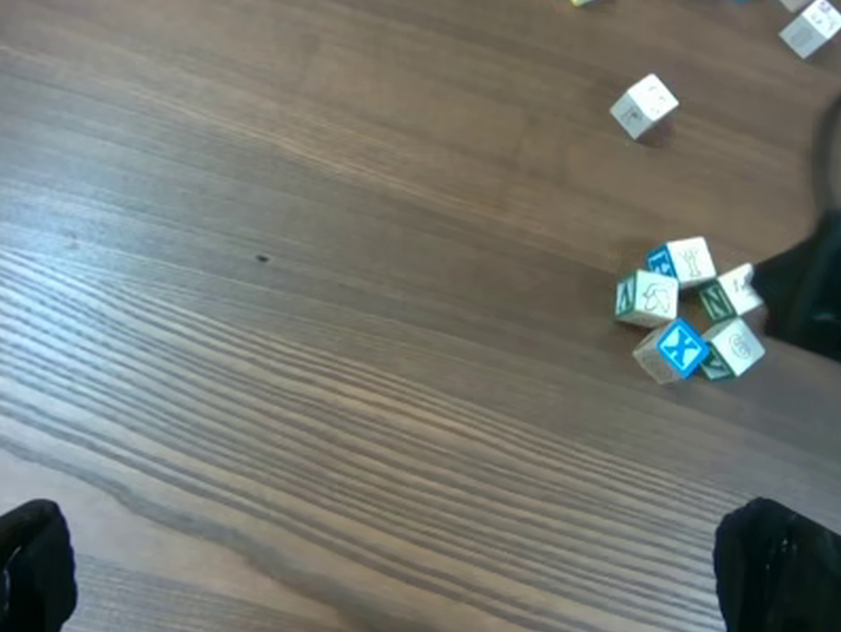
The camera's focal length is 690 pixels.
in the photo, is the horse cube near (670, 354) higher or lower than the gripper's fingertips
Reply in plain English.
In the photo, the horse cube near (670, 354) appears higher than the gripper's fingertips.
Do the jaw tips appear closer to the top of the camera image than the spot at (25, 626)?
Yes.
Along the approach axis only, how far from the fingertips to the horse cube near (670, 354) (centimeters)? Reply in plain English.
Along where the gripper points, the separation between its tips and the horse cube near (670, 354) is 31 centimeters.
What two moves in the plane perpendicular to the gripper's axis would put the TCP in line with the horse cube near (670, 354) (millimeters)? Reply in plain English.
To line the gripper up with the horse cube near (670, 354) in its own frame, it should move 171 millimeters to the right and 159 millimeters down.
